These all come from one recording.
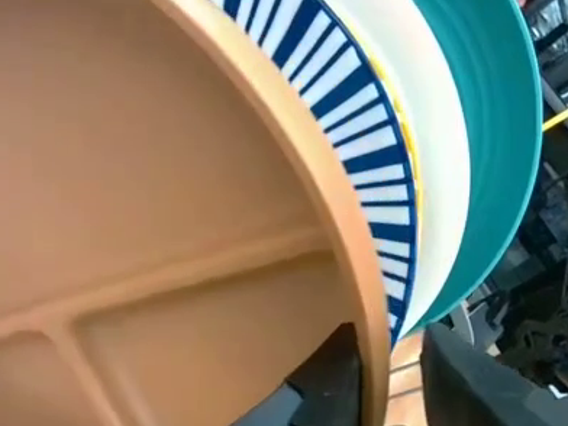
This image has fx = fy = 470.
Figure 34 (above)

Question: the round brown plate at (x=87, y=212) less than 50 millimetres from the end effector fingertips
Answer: No

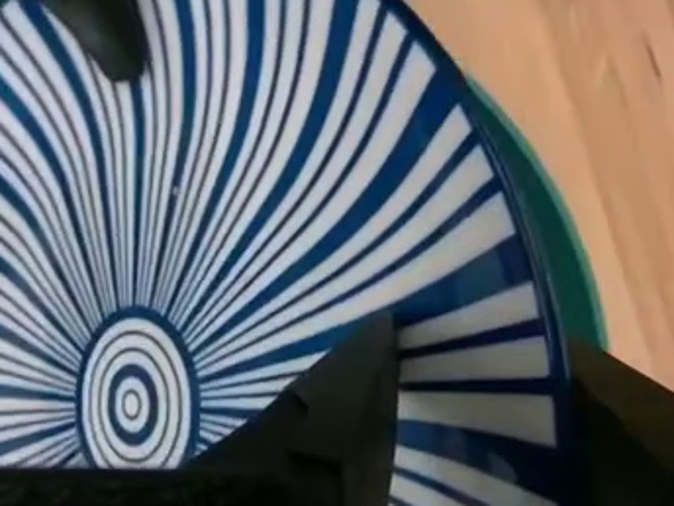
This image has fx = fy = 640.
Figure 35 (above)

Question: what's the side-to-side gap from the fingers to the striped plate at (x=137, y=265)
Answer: The left/right gap between the gripper fingers and the striped plate at (x=137, y=265) measures 64 millimetres left.

